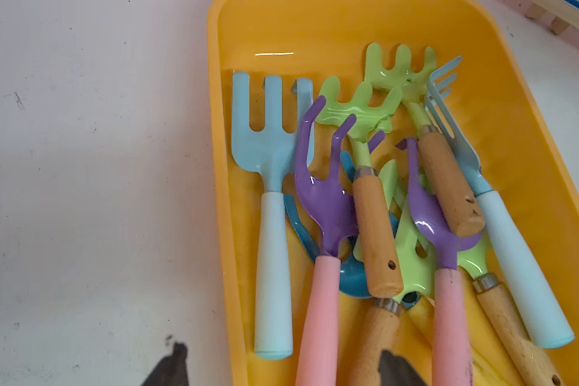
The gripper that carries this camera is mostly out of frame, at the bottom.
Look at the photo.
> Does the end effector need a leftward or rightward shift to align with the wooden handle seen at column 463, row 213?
right
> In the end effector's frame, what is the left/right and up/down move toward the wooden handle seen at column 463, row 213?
right 130 mm, down 66 mm
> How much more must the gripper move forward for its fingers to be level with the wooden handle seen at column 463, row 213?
165 mm
